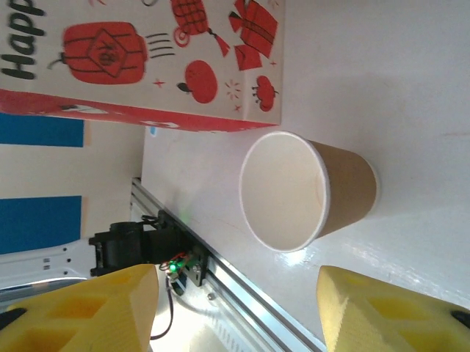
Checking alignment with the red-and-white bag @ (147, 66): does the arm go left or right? left
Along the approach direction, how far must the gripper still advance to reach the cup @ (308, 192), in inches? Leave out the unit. 7.4
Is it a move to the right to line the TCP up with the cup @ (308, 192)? yes
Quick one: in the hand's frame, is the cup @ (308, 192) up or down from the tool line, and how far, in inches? 2.9 down
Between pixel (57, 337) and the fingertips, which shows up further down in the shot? pixel (57, 337)
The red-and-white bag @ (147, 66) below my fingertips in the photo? no
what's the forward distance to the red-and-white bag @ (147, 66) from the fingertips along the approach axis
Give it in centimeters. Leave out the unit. 18.0
